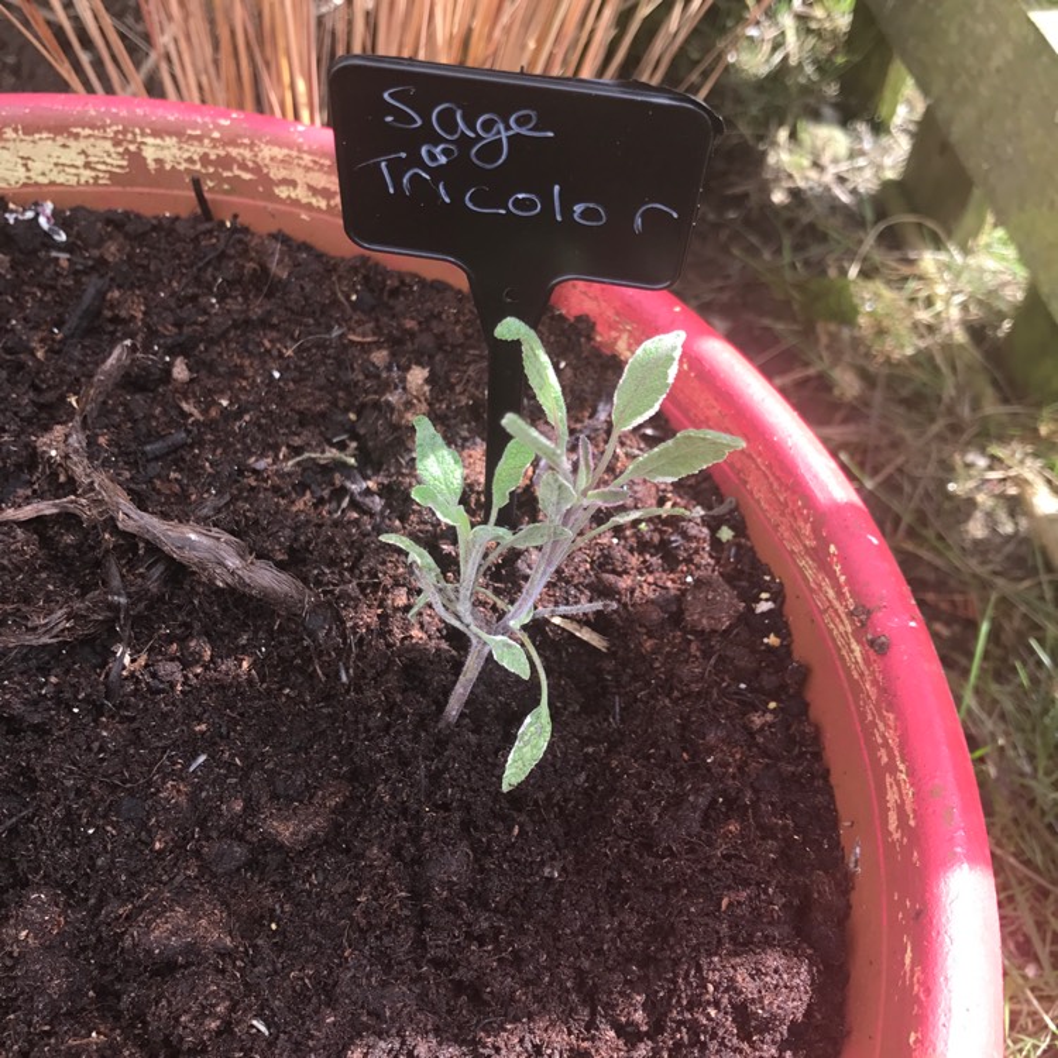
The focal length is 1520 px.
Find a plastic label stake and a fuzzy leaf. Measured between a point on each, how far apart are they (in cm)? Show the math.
Plastic label stake: pixel (517, 186), depth ≈ 39.8 cm
Fuzzy leaf: pixel (680, 456), depth ≈ 37.3 cm
Difference across the image ≈ 8.3 cm
Depth difference = 39.8 - 37.3 = 2.5 cm
Straight-line distance = √(difference across the image² + depth difference²) = √(8.3² + 2.5²) = 8.7 cm
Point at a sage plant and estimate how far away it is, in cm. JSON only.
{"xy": [555, 525], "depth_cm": 38.0}
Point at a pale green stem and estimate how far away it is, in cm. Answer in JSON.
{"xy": [466, 680], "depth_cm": 43.3}
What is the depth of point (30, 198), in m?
0.541
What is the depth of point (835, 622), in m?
0.450
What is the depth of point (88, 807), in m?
0.430
